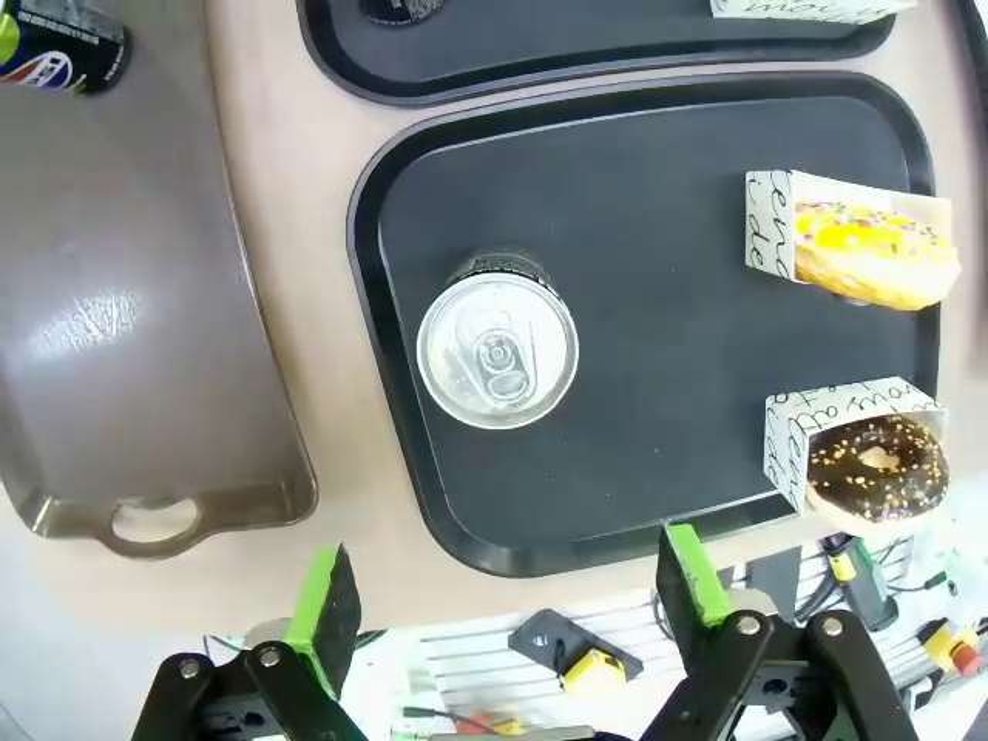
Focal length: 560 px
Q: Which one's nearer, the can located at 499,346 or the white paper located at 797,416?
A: the can
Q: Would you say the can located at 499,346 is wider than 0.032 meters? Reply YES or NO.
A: YES
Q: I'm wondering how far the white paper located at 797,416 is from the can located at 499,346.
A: 0.194 meters
